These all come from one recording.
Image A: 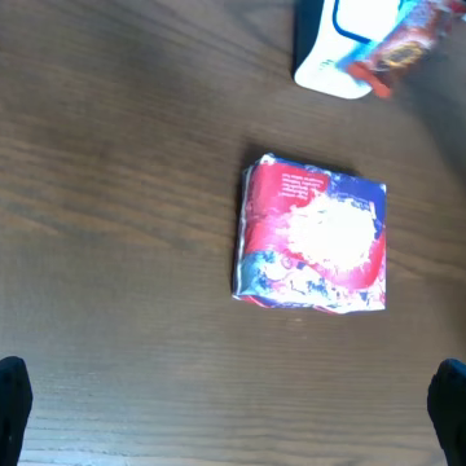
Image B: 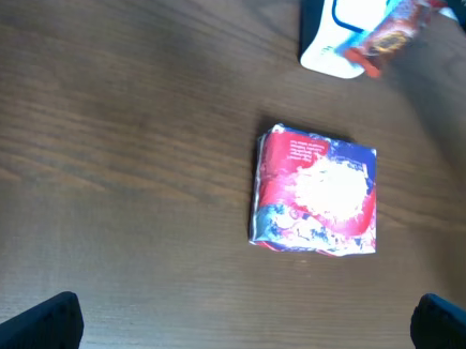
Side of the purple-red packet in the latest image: right.
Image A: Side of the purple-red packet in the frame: right.
